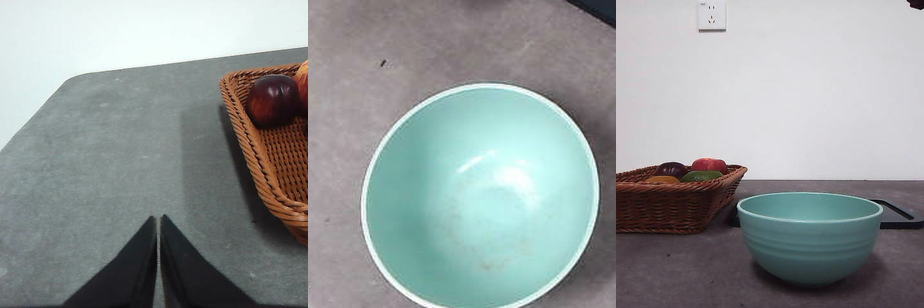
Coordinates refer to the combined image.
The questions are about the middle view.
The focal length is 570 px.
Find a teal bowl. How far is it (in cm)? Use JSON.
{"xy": [479, 198], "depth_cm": 33.6}
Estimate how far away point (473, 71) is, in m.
0.362
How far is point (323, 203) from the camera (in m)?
0.373
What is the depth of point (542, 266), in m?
0.290
